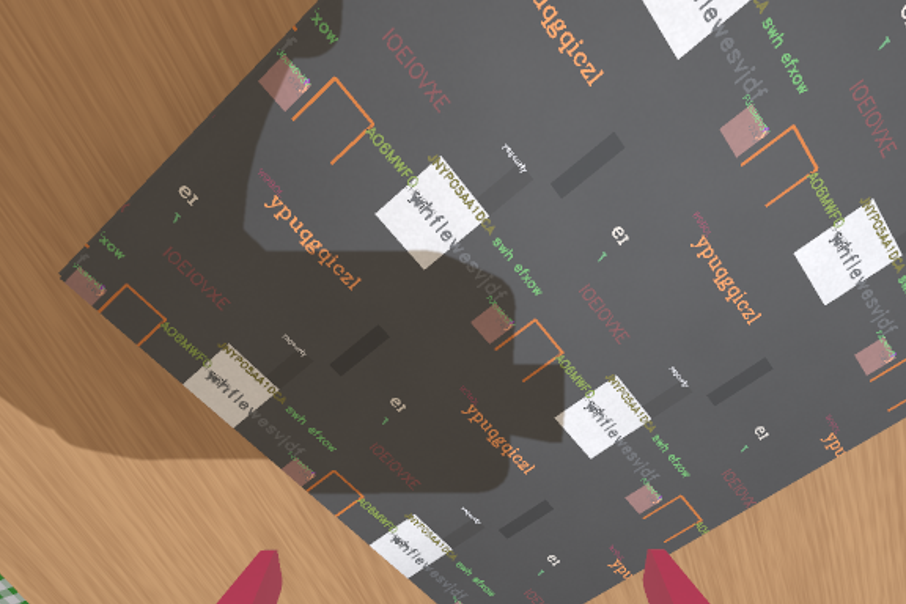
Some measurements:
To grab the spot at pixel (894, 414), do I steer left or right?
Right, as far as I can tell.
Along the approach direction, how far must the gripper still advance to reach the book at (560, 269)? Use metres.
Approximately 0.044 metres.
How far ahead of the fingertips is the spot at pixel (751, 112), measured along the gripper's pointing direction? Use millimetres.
I'd say 44 millimetres.
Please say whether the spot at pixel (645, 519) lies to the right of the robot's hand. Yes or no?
yes
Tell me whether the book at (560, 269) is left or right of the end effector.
For the book at (560, 269), it's right.
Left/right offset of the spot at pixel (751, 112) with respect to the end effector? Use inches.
It comes to 2.3 inches right.
